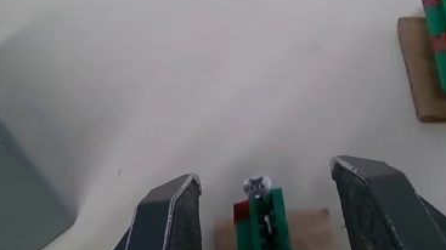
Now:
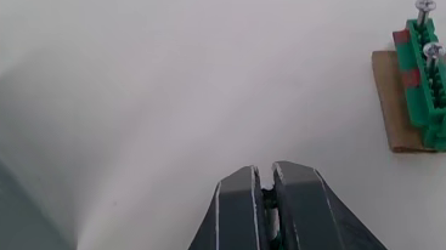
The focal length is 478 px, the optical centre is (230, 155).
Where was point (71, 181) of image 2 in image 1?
[72, 147]
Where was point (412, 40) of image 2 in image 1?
[444, 3]
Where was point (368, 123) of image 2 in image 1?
[394, 92]
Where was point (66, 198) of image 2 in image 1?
[67, 164]
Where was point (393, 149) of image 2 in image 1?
[421, 119]
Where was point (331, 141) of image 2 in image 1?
[353, 110]
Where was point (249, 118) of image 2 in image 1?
[265, 85]
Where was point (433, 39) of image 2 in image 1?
out of view
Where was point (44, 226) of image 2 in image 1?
[41, 188]
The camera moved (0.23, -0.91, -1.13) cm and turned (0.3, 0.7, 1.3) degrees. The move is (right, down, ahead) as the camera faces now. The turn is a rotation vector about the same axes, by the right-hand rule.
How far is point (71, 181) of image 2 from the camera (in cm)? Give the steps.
Same point in image 1: (72, 147)
Lens distortion: small
Corrected for the turn = (72, 147) rotated by (-0.3, -0.7, -1.3) degrees = (65, 153)
Disparity in y = 153 − 181 = -28 px
Pixels from centre = 153 − 155 = -2 px
Depth = (focal length × move down − pixels from centre × move ahead) ÷ disparity = (478 × (-0.91) − (-2) × (-1.13)) ÷ (-28) = (-434.98 − 2.26) ÷ (-28) = -437.24 ÷ (-28) = 15.6 cm
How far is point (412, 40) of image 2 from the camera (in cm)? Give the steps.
Same point in image 1: (444, 3)
Lens distortion: small
Corrected for the turn = (444, 3) rotated by (-0.3, -0.7, -1.3) degrees = (433, 2)
Disparity in y = 2 − 40 = -38 px
Pixels from centre = 2 − 155 = -153 px
Depth = (focal length × move down − pixels from centre × move ahead) ÷ disparity = (478 × (-0.91) − (-153) × (-1.13)) ÷ (-38) = (-434.98 − 172.89) ÷ (-38) = -607.87 ÷ (-38) = 16.0 cm
